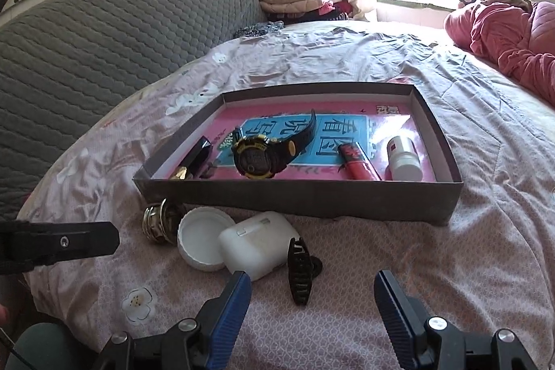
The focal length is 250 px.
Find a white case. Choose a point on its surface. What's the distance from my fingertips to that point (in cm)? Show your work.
Where the fingertips would meet: at (316, 279), depth ≈ 12.9 cm
White case: at (254, 246), depth ≈ 16.4 cm
Ahead = object depth - fingertip depth = 16.4 - 12.9 = 3.5 cm
Right of the fingertips ≈ -4.1 cm
Down from the fingertips ≈ -1.3 cm
Straight-line distance = sqrt(ahead^2 + right^2 + down^2) = sqrt(3.5^2 + (-4.1)^2 + (-1.3)^2) = 5.5 cm
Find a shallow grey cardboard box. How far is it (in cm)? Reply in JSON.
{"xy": [372, 200], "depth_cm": 17.4}
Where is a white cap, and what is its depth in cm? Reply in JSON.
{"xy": [200, 227], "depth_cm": 17.8}
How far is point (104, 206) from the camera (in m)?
0.236
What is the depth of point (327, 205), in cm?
18.6
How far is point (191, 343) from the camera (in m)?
0.066
